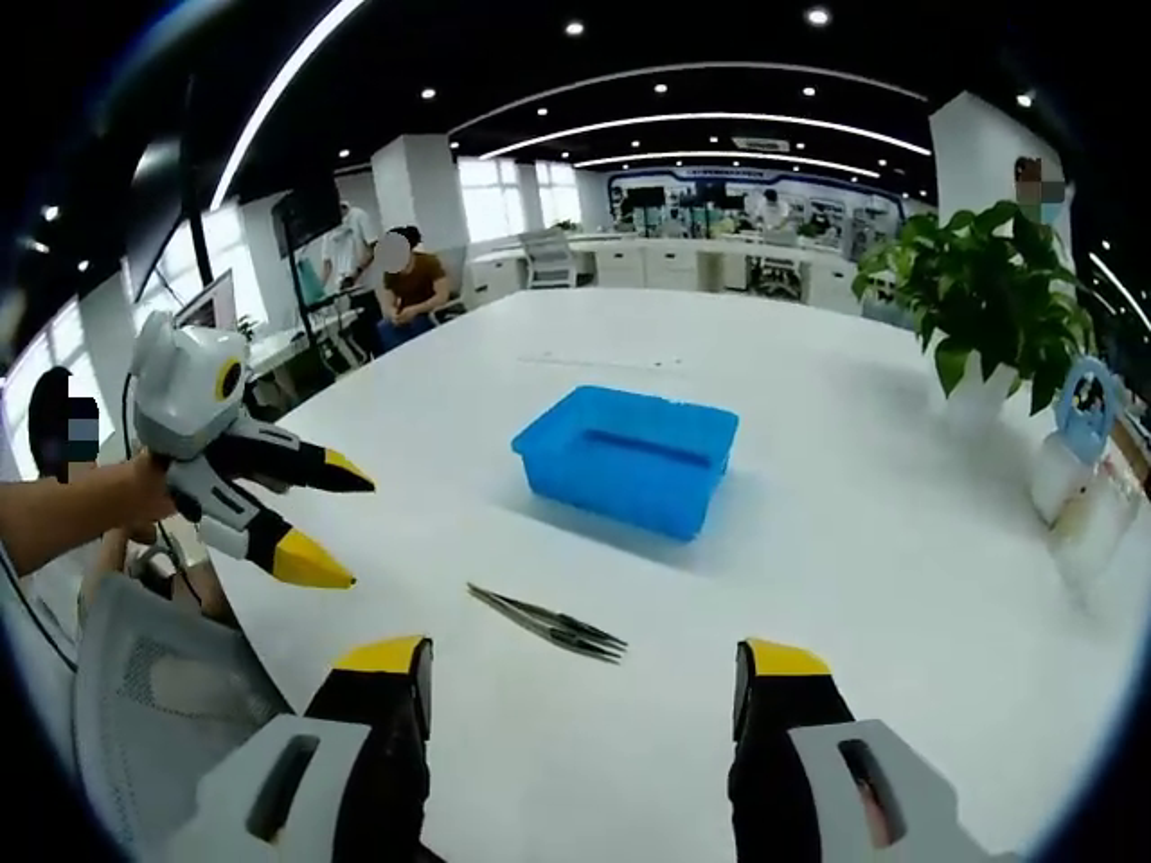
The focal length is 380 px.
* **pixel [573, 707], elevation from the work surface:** 0mm
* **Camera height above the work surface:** 224mm
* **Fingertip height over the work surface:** 101mm
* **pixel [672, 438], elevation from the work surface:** 18mm
